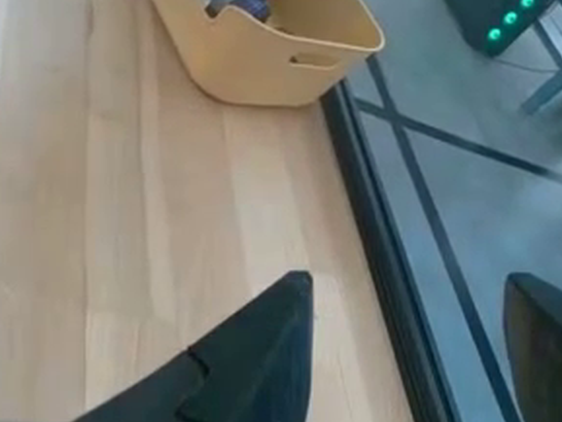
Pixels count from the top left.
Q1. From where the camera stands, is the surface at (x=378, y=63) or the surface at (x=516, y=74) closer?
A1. The surface at (x=378, y=63)

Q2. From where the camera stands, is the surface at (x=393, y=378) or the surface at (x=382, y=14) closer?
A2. The surface at (x=393, y=378)

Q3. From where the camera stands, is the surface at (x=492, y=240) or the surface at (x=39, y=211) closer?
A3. The surface at (x=39, y=211)

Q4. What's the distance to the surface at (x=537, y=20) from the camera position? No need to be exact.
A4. 3.1 m

